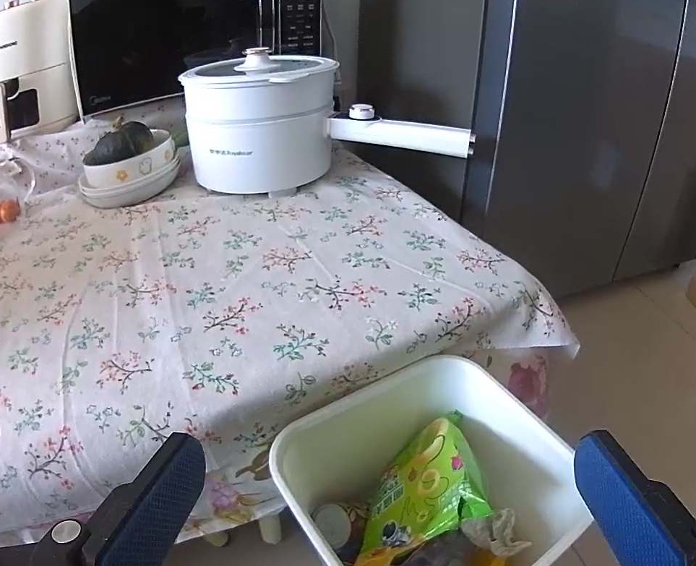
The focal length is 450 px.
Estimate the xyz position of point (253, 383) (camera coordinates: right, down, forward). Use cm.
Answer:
(-7.5, 7.8, 33.9)

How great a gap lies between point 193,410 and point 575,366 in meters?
0.698

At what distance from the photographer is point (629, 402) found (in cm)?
67.2

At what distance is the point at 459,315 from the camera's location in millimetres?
407

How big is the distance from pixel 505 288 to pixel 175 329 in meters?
0.330

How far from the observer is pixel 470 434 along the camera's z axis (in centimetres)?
44.3

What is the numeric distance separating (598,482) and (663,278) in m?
1.198

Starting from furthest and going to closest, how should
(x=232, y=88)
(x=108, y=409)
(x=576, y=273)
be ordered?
(x=576, y=273) → (x=232, y=88) → (x=108, y=409)

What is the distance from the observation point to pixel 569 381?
722mm

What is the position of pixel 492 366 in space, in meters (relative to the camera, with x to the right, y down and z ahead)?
(0.160, 0.092, 0.470)

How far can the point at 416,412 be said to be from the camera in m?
0.452

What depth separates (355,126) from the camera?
0.588 meters

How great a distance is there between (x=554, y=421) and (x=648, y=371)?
10.64 inches

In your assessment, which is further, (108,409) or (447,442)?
(447,442)

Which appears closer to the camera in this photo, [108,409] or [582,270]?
[108,409]

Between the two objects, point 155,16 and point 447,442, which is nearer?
point 447,442

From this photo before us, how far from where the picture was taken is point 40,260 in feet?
1.662

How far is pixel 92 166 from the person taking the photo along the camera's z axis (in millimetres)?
567

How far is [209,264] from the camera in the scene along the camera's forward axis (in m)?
0.483

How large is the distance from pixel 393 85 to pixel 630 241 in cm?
61.6

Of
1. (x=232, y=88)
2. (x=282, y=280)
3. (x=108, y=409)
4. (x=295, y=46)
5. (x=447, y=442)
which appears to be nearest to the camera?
(x=108, y=409)

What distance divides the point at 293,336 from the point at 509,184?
0.431 metres

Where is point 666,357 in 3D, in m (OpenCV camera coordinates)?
(0.670, 0.151, 0.756)
